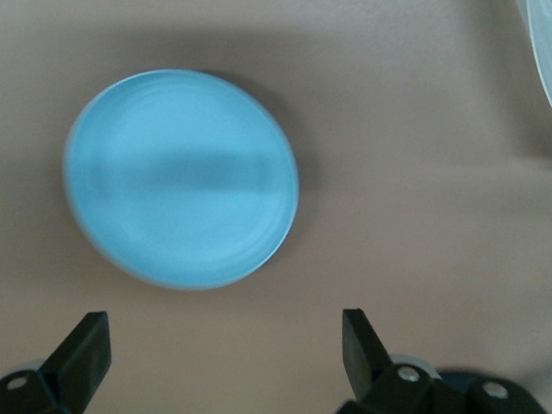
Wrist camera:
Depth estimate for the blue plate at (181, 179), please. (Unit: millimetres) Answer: 356 mm.
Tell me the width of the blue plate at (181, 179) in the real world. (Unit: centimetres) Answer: 20.7 cm.
